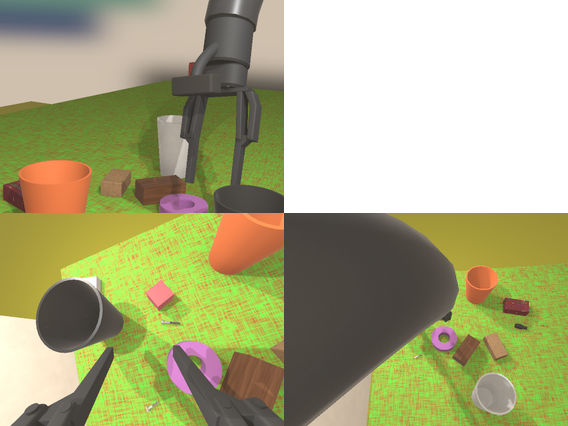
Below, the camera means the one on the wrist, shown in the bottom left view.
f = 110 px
Q1. Tell me: the point at (45, 222) or the block seen at (159, 295), which is nearer the camera?
A1. the block seen at (159, 295)

Q2. Tell me the distance from the camera to the bolt seen at (169, 322). Report lengths in mm.
A2. around 176 mm

Q3. The block seen at (159, 295) is how far from the point at (145, 327) in mm?
A3. around 61 mm

Q4. How much distance separates the camera from the point at (145, 327) in mm?
A4. around 188 mm

Q5. For this image, determine the depth of the cup seen at (76, 316). Report lengths in mm.
A5. around 163 mm

Q6. The point at (35, 357) closer than 200 mm to the lens?
A6. no

Q7. Find the depth of the point at (69, 310). Report lengths in mm.
A7. around 152 mm

Q8. How much distance separates the camera from the point at (32, 269) in mm?
A8. around 1520 mm

